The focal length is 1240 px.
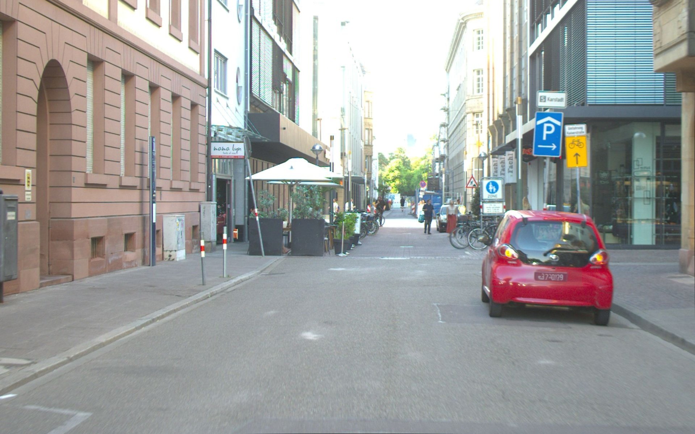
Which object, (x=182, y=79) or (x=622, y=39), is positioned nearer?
(x=182, y=79)

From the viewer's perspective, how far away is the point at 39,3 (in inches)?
747

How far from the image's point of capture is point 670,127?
120ft

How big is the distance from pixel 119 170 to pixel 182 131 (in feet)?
21.3

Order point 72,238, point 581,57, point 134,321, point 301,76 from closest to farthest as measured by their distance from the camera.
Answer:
point 134,321, point 72,238, point 581,57, point 301,76

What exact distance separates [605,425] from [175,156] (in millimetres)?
21790

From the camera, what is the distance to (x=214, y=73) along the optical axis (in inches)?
1390

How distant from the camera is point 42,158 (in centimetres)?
1923

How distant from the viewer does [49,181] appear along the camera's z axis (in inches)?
846

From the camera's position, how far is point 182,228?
2933cm

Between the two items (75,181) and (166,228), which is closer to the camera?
(75,181)

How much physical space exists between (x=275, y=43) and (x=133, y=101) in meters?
23.2

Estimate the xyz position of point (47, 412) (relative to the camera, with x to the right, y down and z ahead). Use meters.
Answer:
(-2.26, 1.51, 9.40)

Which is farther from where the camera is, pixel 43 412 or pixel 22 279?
pixel 22 279

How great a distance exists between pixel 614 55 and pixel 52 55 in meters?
20.8

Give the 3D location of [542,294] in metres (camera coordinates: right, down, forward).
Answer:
(2.57, 1.05, 16.10)

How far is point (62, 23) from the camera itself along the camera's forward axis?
20.2 meters

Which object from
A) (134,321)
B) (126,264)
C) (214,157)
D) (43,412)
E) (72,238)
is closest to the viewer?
(43,412)

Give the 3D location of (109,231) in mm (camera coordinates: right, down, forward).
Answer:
(-4413, 350, 23189)

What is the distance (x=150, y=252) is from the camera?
26.8m

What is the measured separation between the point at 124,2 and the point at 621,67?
17094mm

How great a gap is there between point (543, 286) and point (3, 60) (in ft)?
27.6

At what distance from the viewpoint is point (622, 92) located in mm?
36208
